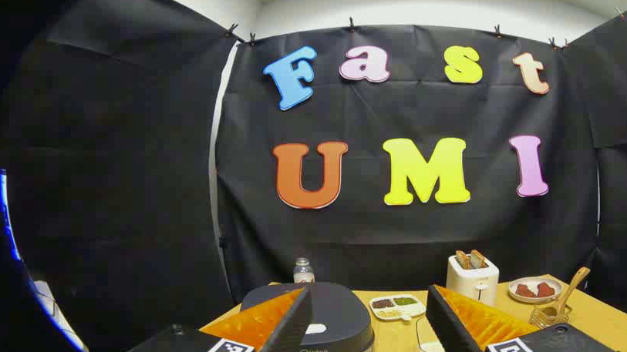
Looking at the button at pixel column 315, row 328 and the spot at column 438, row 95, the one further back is the spot at column 438, row 95.
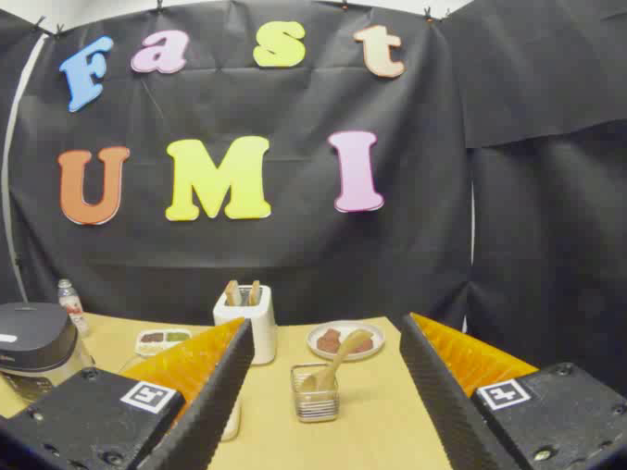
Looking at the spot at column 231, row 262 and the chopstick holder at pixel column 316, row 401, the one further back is the spot at column 231, row 262.
